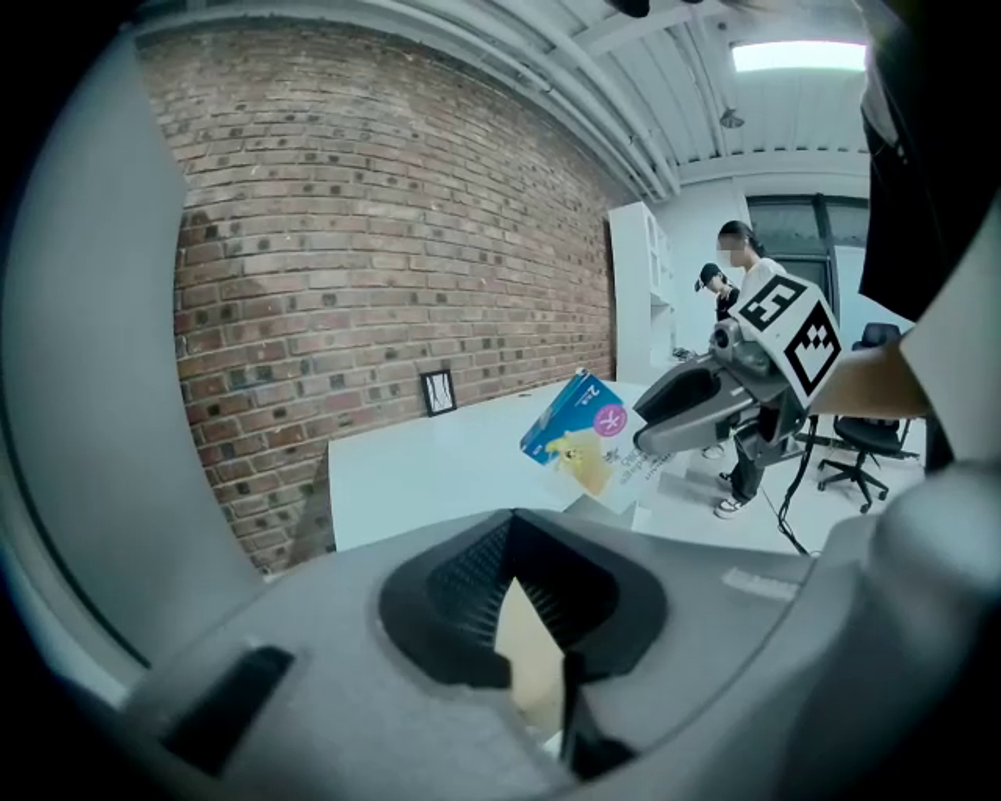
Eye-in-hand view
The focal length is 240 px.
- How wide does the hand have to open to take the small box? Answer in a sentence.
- In reality, the small box is 3.6 inches wide.
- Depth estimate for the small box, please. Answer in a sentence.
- From the viewpoint of this photo, the small box is 7.7 inches away.
